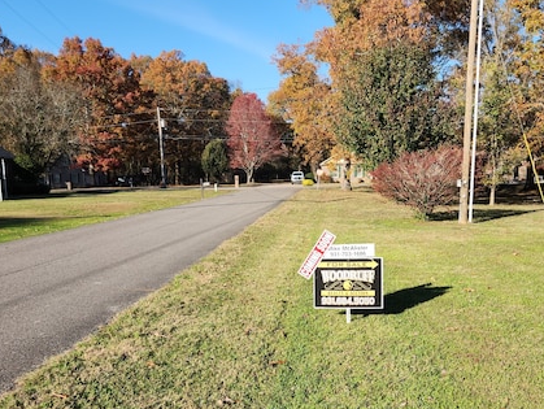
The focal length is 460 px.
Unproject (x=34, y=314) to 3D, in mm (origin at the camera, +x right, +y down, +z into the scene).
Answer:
(-2918, 1365, 5634)

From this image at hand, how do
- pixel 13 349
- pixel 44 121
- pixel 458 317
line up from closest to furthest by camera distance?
pixel 13 349, pixel 458 317, pixel 44 121

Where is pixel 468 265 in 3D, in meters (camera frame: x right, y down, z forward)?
(3.60, 1.13, 8.25)

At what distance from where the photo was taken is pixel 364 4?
26.8 m

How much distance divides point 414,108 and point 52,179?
159 feet

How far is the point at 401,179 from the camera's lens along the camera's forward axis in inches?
600

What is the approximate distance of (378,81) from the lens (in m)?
18.8

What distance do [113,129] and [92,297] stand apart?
156ft

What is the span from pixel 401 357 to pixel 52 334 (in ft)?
12.1

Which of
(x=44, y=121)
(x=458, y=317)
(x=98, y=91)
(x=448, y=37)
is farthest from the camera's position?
(x=98, y=91)

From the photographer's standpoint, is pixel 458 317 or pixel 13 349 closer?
pixel 13 349

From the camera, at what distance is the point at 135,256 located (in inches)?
381

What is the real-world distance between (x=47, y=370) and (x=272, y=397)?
2.05m

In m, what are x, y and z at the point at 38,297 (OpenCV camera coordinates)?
(-3.25, 1.31, 6.40)

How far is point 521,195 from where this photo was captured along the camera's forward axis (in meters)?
30.1

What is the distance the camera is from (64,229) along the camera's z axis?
14135mm

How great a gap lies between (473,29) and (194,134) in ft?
173

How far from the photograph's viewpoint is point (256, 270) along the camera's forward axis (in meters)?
8.13

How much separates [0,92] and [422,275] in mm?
39492

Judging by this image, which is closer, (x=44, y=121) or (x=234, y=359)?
(x=234, y=359)

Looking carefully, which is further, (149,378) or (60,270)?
(60,270)

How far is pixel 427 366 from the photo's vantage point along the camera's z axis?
3975 millimetres

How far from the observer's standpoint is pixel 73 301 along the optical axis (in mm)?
6222
